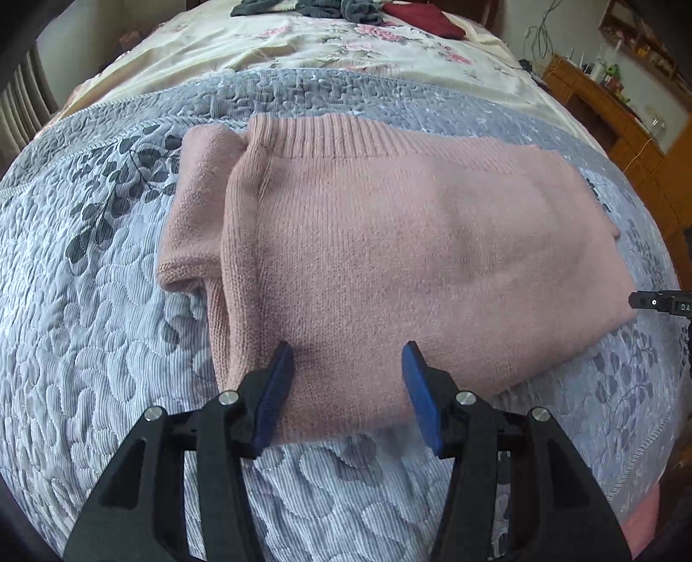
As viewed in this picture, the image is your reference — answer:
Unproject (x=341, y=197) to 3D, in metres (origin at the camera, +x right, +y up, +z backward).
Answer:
(-0.004, 0.057, -0.169)

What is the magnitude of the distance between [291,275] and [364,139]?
0.481 ft

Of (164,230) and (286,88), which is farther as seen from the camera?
(286,88)

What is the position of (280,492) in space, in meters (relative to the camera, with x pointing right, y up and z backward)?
(-0.033, -0.103, -0.099)

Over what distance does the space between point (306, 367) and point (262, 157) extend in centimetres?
14.6

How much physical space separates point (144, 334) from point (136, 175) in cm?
15.4

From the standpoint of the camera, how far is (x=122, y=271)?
0.450ft

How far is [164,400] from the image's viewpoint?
0.345 feet

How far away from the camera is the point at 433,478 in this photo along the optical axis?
0.109 meters

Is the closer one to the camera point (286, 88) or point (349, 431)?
point (349, 431)

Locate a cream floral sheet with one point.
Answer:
(302,47)

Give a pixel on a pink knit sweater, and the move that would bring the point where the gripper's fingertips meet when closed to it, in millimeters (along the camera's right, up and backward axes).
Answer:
[389,241], offset (25, 59, -22)

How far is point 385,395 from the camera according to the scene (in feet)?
0.389

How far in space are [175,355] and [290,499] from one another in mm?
97

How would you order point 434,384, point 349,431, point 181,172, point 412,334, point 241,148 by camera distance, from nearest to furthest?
1. point 434,384
2. point 349,431
3. point 412,334
4. point 181,172
5. point 241,148

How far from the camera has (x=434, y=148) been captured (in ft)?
0.715

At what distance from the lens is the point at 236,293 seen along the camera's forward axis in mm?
120

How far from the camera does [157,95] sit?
246 millimetres

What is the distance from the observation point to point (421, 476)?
0.110 m

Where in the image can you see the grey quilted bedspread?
(108,346)
